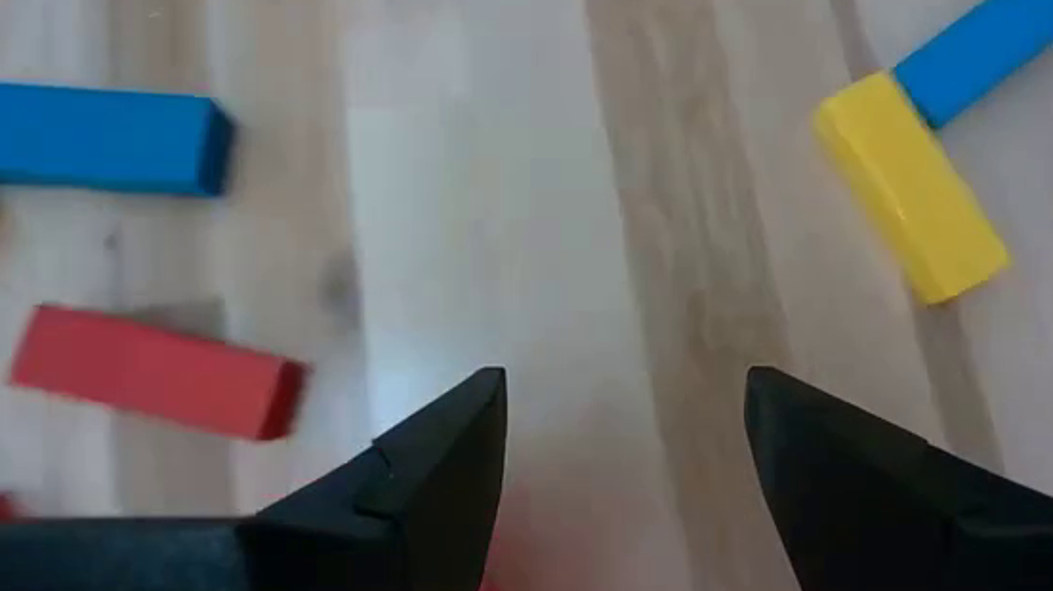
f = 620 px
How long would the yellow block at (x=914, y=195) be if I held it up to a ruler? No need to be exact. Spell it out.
Seventy-four millimetres

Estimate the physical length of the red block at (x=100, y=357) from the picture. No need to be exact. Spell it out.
Seventy-seven millimetres

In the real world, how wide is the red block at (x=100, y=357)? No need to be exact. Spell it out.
Twenty-four millimetres

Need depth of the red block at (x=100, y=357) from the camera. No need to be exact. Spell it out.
One hundred seventy-six millimetres

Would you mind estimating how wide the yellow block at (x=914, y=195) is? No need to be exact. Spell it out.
Twenty-nine millimetres

